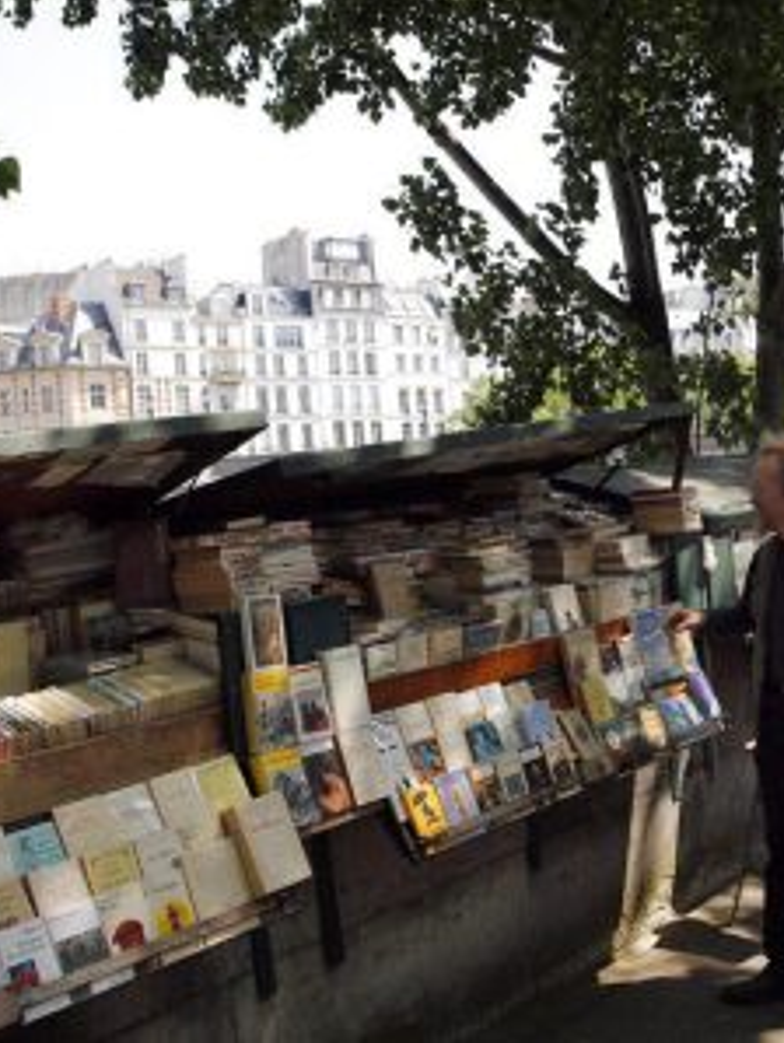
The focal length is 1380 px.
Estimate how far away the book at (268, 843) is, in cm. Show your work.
Edge pixels: (250, 797), (286, 889)
Actual span ~ 27.0 cm
Span in the image = sqrt((286 - 250)**2 + (889 - 797)**2) = 99 px
Distance = focal length * actual span / span in the image = 1380 * 27.0 / 99 = 376.4 cm
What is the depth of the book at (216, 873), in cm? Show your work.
Edge pixels: (204, 840), (226, 914)
Actual span ~ 20.7 cm
Span in the image = sqrt((226 - 204)**2 + (914 - 840)**2) = 77 px
Distance = focal length * actual span / span in the image = 1380 * 20.7 / 77 = 371.0 cm
